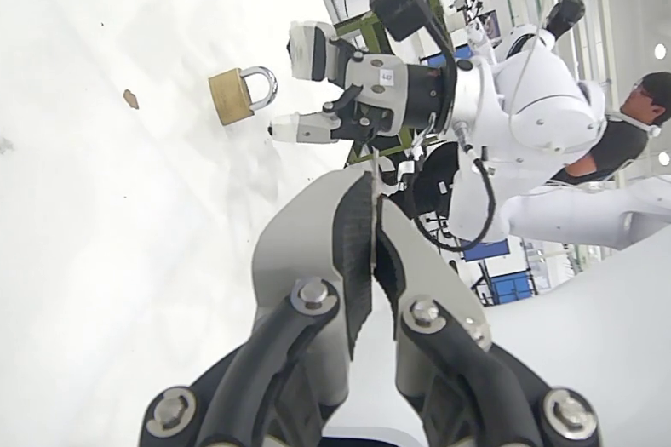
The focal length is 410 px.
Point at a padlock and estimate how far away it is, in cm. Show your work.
Location: (233, 103)
Endpoints: (236, 68), (252, 113)
Size in the image = sqrt((252 - 236)^2 + (113 - 68)^2) = 48 px
True size ≈ 4.3 cm
Distance from the camera = focal length * true size / size in the image = 410 * 4.3 / 48 = 36.7 cm
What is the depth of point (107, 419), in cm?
21.1
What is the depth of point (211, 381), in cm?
7.9
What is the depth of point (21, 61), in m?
0.210
